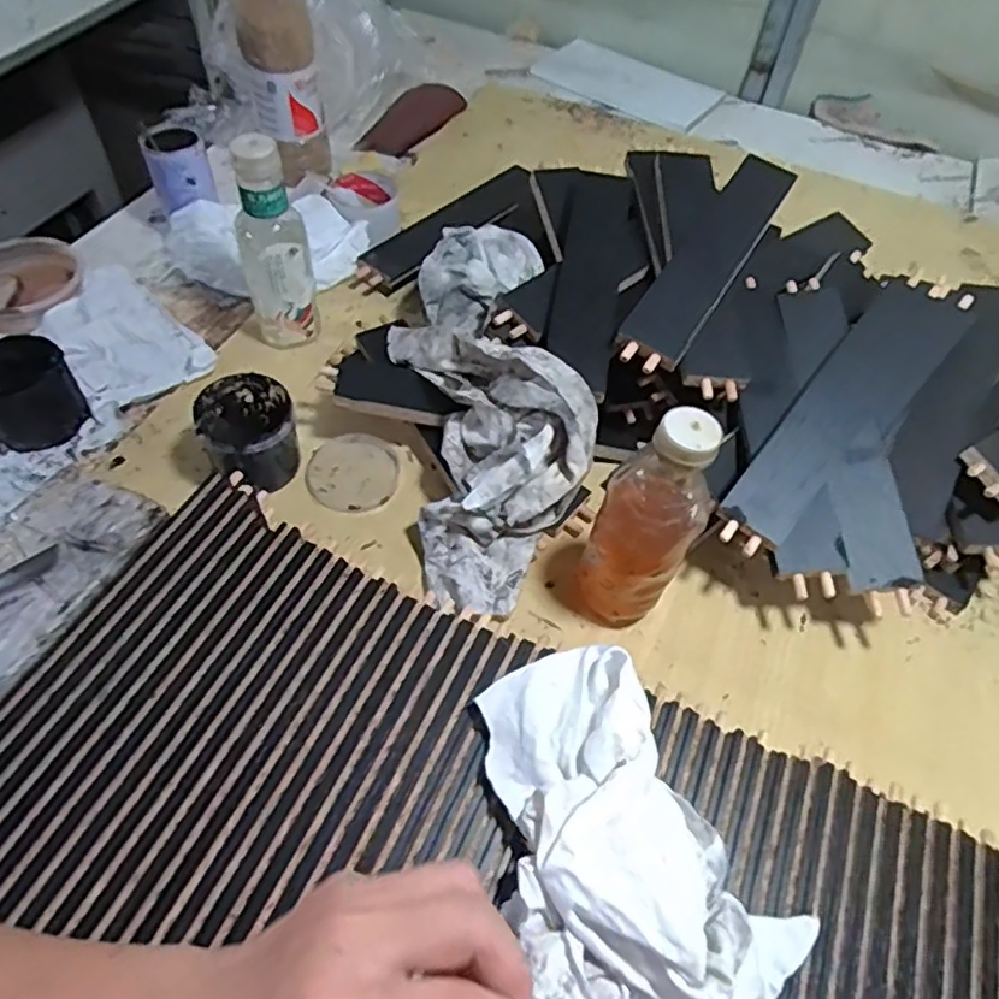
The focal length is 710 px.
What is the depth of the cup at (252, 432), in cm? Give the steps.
Opposite edges: (254, 373), (254, 491)
Actual span ≈ 10.4 cm
Span in the image = 491 - 373 = 118 px
Distance from the camera = focal length · actual span / span in the image = 710 · 10.4 / 118 = 62.6 cm
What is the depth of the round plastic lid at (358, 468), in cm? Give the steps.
Opposite edges: (305, 473), (399, 473)
Actual span ≈ 8.7 cm
Span in the image = 399 - 305 = 94 px
Distance from the camera = focal length · actual span / span in the image = 710 · 8.7 / 94 = 65.7 cm
